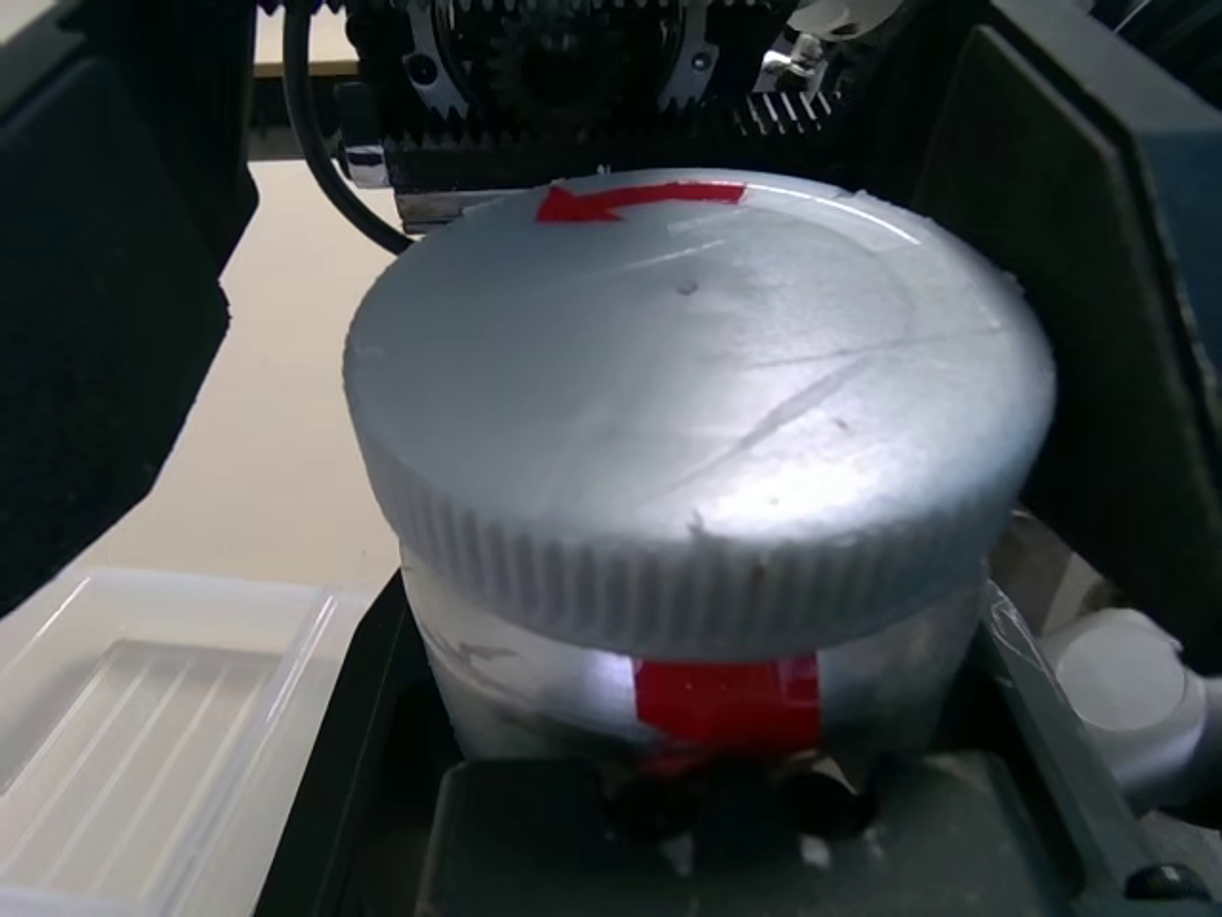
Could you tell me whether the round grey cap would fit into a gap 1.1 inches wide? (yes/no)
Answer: No.
